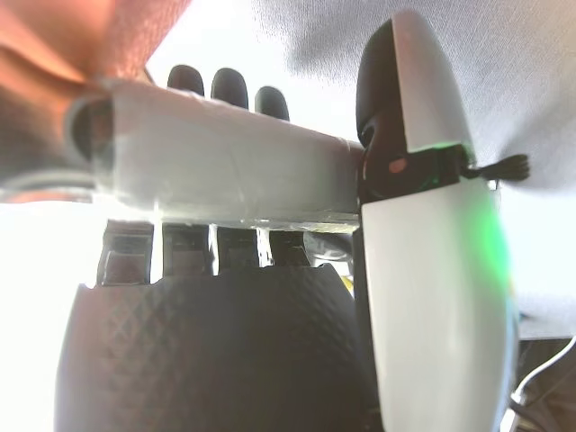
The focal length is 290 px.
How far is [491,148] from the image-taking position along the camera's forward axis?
0.156 m

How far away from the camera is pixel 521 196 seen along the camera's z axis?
18.3 cm

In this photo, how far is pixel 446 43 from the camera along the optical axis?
0.116 metres
